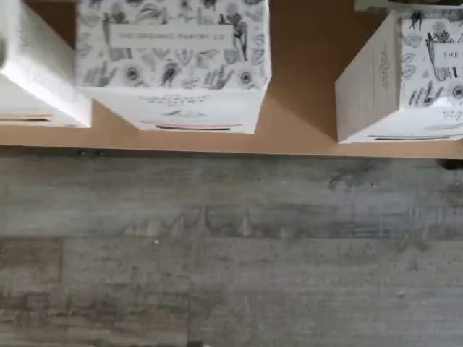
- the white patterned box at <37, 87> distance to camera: 32.9 cm
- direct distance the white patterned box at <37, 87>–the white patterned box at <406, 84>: 26.0 cm
